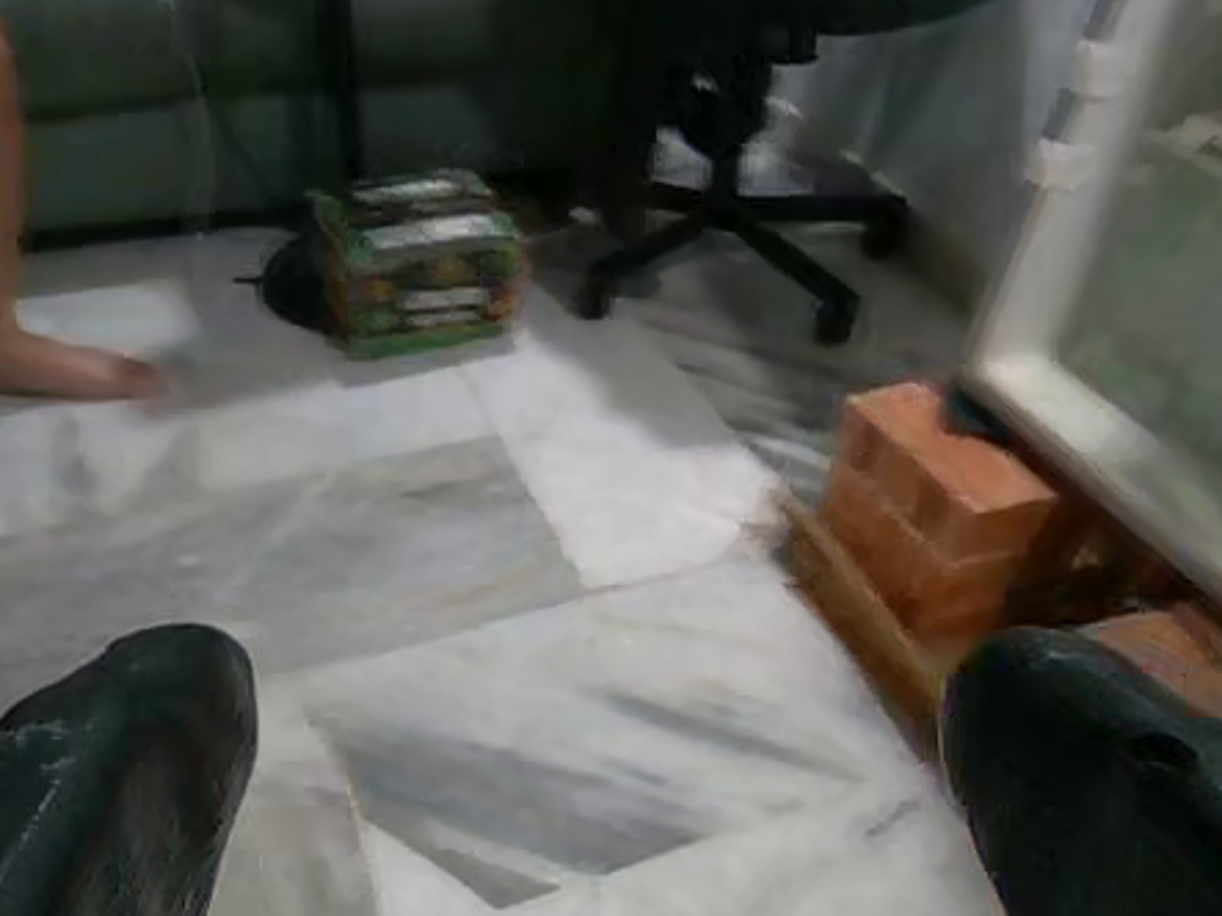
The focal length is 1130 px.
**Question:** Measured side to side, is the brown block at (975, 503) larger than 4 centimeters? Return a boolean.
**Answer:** true

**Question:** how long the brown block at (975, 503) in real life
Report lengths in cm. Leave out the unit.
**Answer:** 20.9

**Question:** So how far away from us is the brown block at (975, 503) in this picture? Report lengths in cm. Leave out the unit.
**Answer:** 96.4

